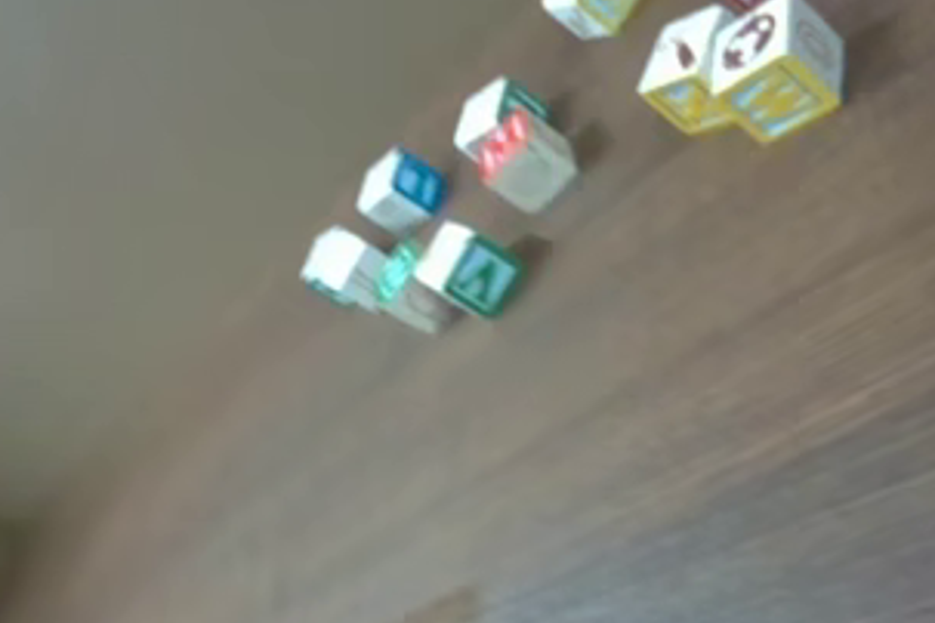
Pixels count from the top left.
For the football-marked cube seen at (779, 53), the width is 43 mm.
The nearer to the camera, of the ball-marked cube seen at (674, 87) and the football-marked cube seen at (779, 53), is the football-marked cube.
